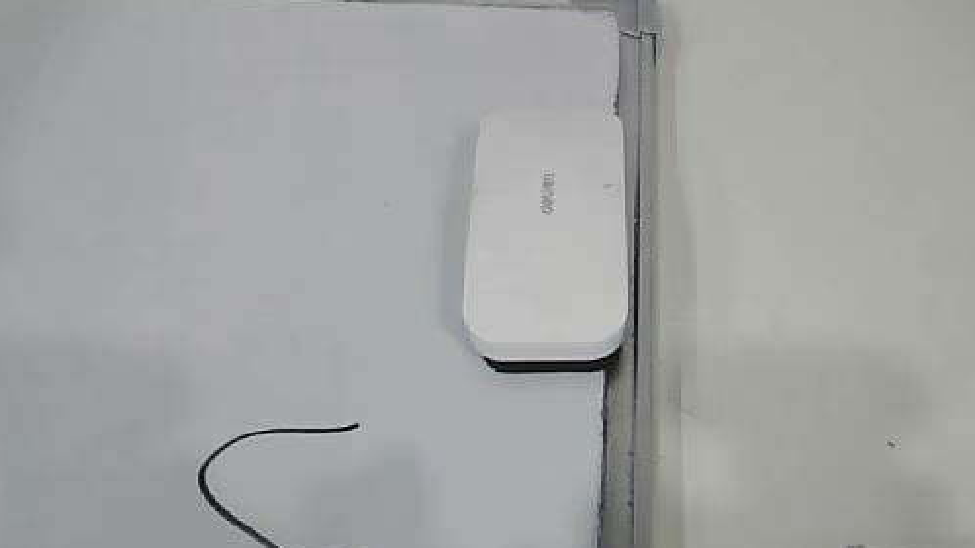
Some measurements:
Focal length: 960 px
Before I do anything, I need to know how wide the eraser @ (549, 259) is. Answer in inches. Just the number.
2.4
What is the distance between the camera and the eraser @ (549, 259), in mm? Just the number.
359
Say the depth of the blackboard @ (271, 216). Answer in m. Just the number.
0.410
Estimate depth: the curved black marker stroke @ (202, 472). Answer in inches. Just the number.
13.2
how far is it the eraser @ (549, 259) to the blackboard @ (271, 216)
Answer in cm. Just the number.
13.4
